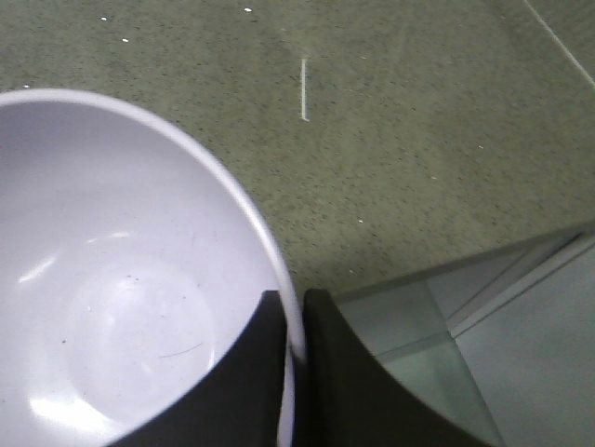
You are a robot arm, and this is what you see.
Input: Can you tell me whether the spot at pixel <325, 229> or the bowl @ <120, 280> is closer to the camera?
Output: the bowl @ <120, 280>
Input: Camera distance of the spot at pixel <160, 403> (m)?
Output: 0.160 meters
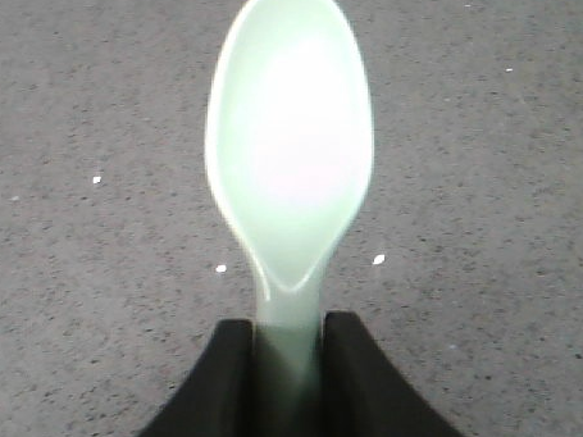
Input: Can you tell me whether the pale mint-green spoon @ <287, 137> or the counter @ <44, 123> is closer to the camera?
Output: the pale mint-green spoon
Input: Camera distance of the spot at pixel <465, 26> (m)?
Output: 0.517 meters
